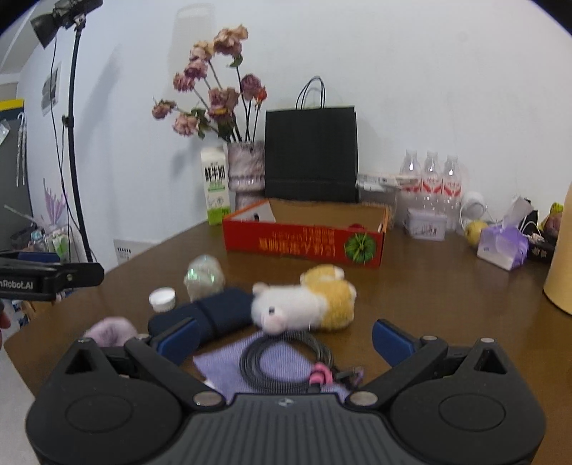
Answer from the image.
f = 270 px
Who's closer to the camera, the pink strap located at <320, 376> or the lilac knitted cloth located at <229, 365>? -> The pink strap.
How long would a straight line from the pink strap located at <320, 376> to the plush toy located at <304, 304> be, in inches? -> 3.5in.
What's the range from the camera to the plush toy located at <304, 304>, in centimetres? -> 28.7cm.
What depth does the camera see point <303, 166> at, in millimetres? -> 691mm.
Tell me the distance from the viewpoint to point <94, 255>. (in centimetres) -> 138.3cm.
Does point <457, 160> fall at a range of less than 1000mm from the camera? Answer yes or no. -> Yes.
